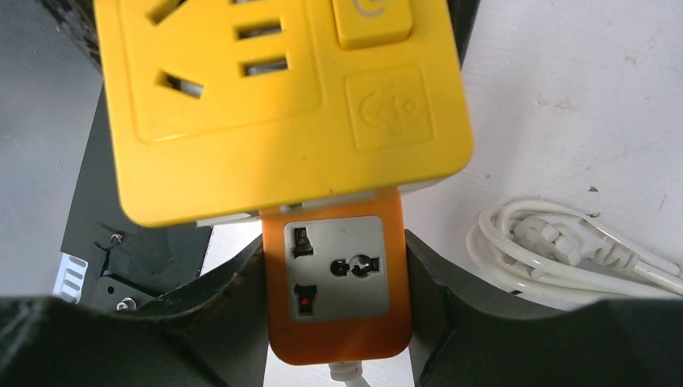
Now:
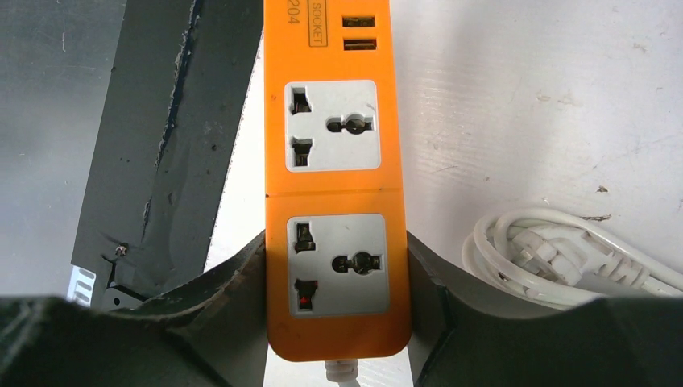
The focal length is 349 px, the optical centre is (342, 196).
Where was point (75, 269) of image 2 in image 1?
[65, 257]
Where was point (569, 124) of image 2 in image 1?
[566, 127]
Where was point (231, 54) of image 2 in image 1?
hidden
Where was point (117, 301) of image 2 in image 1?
[111, 290]
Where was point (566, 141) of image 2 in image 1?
[562, 143]
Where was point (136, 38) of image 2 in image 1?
hidden
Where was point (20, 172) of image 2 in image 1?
[5, 155]
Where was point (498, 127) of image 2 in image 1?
[499, 128]
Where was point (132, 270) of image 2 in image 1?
[128, 258]
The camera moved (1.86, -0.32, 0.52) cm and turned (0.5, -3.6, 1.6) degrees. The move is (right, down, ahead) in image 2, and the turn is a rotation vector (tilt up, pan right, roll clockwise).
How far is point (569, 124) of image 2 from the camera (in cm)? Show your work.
Match in image 1: (566, 127)
Lens distortion: small
Corrected for the turn = (566, 127) rotated by (-0.5, 3.6, -1.6) degrees = (596, 120)
Disparity in x = 596 - 569 = 27 px
Pixels from centre = 596 - 342 = 254 px
Depth = (focal length × move right - pixels from centre × move ahead) / disparity = (349 × 1.86 - 254 × 0.52) / 27 = (649.14 - 132.08) / 27 = 517.06 / 27 = 19.2 cm
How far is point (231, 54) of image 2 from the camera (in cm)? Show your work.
Match in image 1: hidden, so can't triangulate
Depth by eye ≈ 25.5 cm
